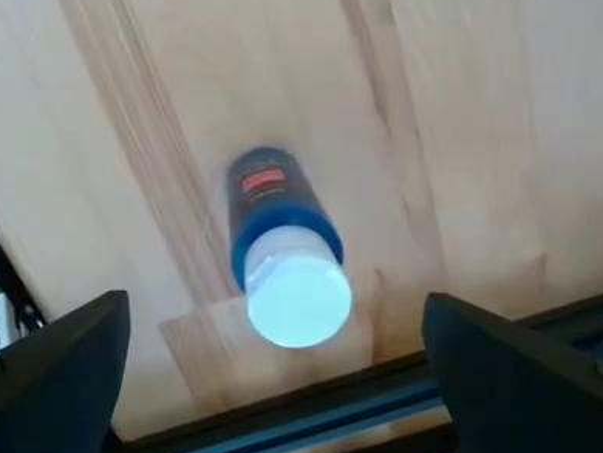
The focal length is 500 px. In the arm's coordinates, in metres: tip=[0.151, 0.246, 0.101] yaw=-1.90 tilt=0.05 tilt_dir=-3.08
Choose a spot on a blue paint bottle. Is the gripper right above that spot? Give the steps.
Blue paint bottle: at (288, 252)
Going straight down, the gripper lands at: (278, 279)
Error right in the image ≈ 0.002 m
Error up in the image ≈ 0.005 m
Image right, in the arm's axes = (cos(yaw), sin(yaw)) = (cos(-1.90), sin(-1.90)) = (-0.323, -0.946)
Image up, in the arm's axes = (-sin(yaw), cos(yaw)) = (0.946, -0.323)
Move = error right × image right + error up × image up = 0.002 × (-0.323, -0.946) + 0.005 × (0.946, -0.323) = (0.004, -0.004) m
Goal = tip + move = (0.151, 0.246) + (0.004, -0.004) = (0.155, 0.242) m
Length of the move = √(0.004² + (-0.004)²) = 0.006 m
Lined up (within 0.02 m)? 0.006 < 0.02, so yes
